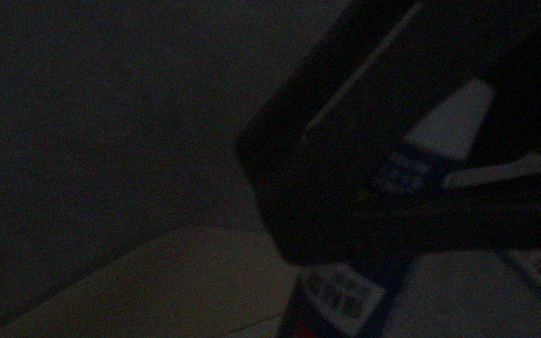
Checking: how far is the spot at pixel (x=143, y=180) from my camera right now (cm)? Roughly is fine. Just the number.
28
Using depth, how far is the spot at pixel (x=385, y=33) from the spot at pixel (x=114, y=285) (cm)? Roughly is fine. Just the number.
20
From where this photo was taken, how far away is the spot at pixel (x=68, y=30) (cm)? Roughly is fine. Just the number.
33
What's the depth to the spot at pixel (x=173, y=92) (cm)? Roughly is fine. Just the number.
33
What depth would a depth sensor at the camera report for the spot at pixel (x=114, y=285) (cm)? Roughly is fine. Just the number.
24
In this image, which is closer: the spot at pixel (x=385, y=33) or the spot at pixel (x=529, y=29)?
spot at pixel (x=529, y=29)
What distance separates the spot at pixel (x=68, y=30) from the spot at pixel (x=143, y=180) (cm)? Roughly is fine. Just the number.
14
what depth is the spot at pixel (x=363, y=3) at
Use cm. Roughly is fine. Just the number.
9
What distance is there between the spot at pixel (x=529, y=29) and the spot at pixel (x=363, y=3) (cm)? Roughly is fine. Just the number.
4
